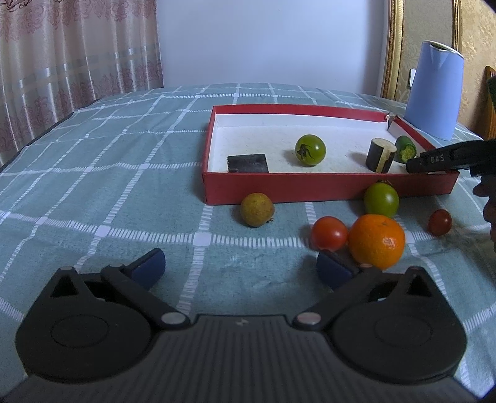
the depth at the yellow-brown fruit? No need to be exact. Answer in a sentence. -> The yellow-brown fruit has a depth from the camera of 17 cm.
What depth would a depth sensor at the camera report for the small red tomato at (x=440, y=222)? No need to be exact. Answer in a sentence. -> In this image, the depth of the small red tomato at (x=440, y=222) is roughly 16 cm.
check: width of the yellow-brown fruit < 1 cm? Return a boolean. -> False
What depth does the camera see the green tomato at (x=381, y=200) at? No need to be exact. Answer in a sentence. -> From the lens, the green tomato at (x=381, y=200) is about 17 cm away.
